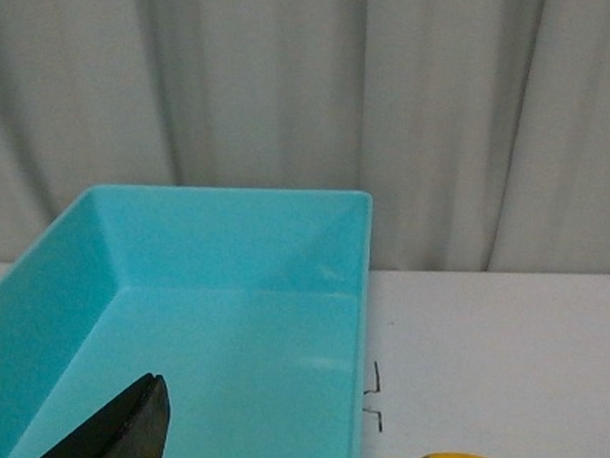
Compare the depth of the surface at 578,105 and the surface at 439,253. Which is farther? surface at 439,253
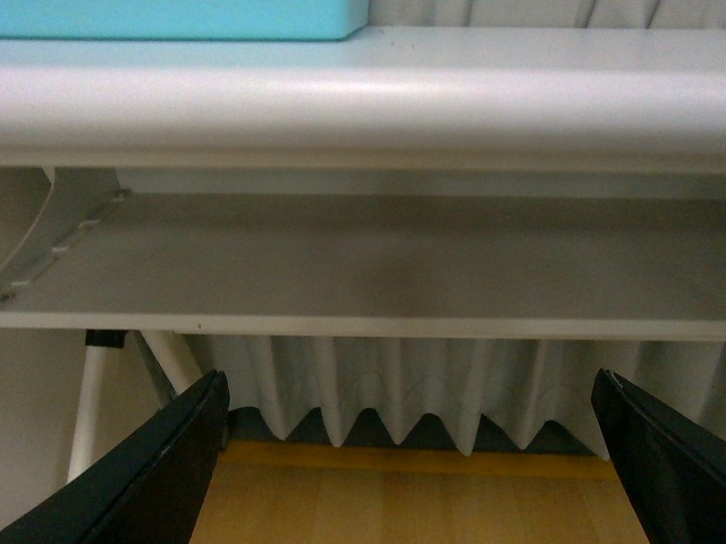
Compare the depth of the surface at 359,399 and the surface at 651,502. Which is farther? surface at 359,399
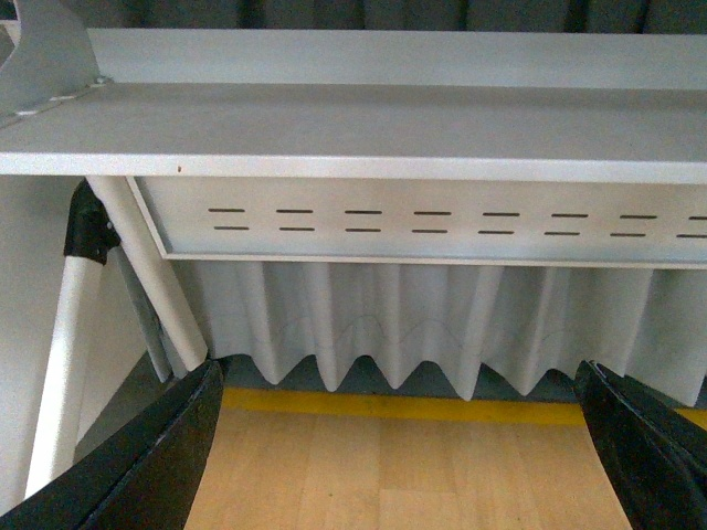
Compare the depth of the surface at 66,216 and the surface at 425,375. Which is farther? surface at 425,375
